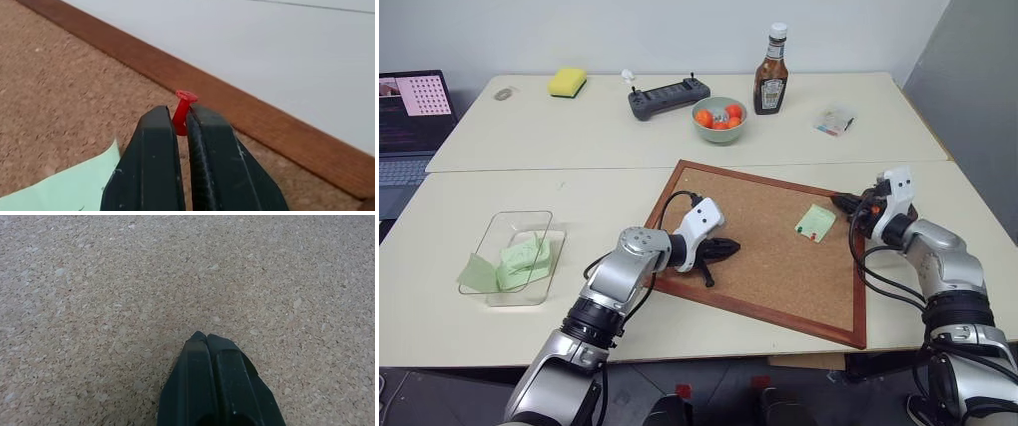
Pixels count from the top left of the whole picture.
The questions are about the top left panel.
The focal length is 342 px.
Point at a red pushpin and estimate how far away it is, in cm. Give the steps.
Location: (181, 110)
Opposite edges: (181, 134), (187, 91)
Size in the image = sqrt((187 - 181)^2 + (134 - 91)^2) = 43 px
True size ≈ 1.4 cm
Depth = focal length * true size / size in the image = 342 * 1.4 / 43 = 11.1 cm
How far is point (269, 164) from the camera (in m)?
0.122
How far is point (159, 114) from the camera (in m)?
0.089
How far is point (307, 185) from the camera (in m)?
0.115
